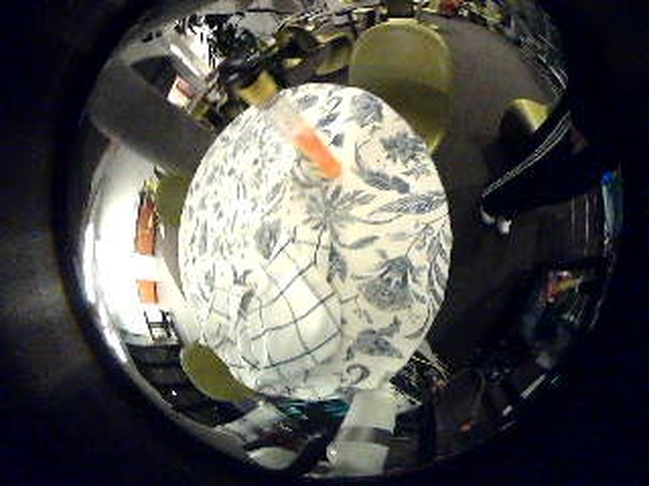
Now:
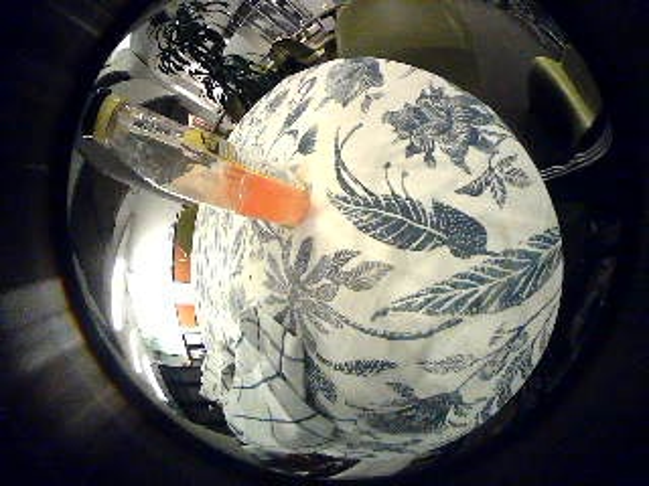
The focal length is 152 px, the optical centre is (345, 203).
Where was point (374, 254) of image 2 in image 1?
[370, 191]
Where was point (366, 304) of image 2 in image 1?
[366, 210]
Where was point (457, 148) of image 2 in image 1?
[405, 159]
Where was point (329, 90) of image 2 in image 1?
[352, 113]
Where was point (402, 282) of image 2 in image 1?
[380, 200]
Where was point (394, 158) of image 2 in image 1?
[381, 158]
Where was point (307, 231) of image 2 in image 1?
[338, 182]
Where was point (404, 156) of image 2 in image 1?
[385, 158]
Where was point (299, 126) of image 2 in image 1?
[331, 129]
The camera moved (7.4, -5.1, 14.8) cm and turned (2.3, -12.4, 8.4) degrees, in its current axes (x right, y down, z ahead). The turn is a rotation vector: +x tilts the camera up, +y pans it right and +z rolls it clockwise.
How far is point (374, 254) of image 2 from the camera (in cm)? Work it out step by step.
In image 1: (370, 191)
Lens distortion: small
With the camera's turn undone = (370, 191) rotated by (-2.3, 12.4, -8.4) degrees = (404, 190)
Disparity in y = 190 - 254 = -64 px
Pixels from centre = 190 - 203 = -13 px
Depth = (focal length * move down - pixels from centre * move ahead) / disparity = (152 * (-5.1) - (-13) * 14.8) / (-64) = (-775.2 - (-192.4)) / (-64) = -582.8 / (-64) = 9.1 cm
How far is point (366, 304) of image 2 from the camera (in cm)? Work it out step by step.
In image 1: (366, 210)
Lens distortion: too large to triangulate
Depth by eye ≈ 8.4 cm
